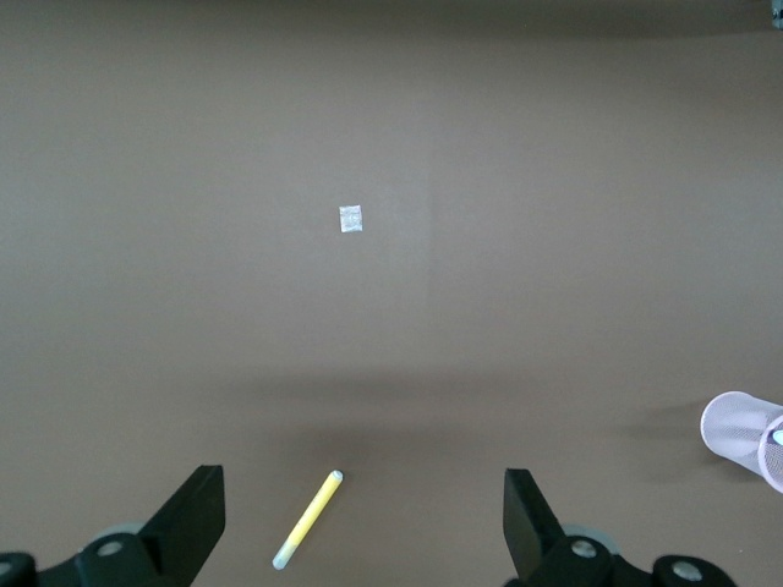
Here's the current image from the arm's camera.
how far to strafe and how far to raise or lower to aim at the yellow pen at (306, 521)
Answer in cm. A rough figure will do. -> Left 9 centimeters, down 23 centimeters.
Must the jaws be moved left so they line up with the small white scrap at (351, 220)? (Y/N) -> Y.
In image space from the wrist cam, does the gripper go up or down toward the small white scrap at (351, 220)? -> Up.
